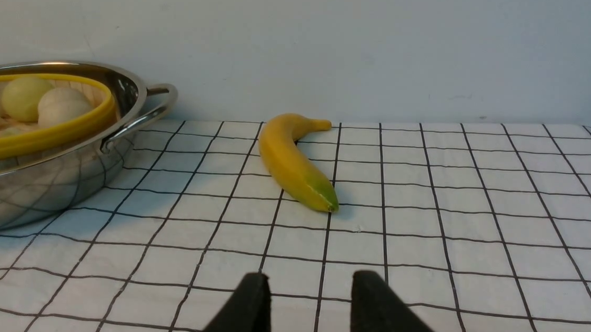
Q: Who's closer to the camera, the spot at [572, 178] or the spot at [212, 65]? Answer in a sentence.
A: That would be the spot at [572, 178].
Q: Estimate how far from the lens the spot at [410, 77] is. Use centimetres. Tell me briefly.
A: 56.9 cm or so.
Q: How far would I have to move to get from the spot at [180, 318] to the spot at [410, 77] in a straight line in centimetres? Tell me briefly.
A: Estimated: 38.5 cm.
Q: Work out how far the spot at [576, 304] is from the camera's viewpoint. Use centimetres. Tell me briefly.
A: About 33.4 cm from the camera.
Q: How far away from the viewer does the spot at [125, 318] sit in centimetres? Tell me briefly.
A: 33.0 cm or so.
